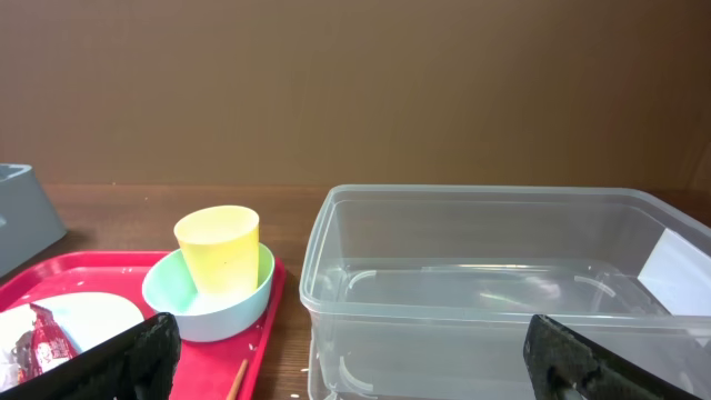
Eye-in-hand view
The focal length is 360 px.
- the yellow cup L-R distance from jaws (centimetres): left 12.9
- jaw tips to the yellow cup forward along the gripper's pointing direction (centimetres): 22.0
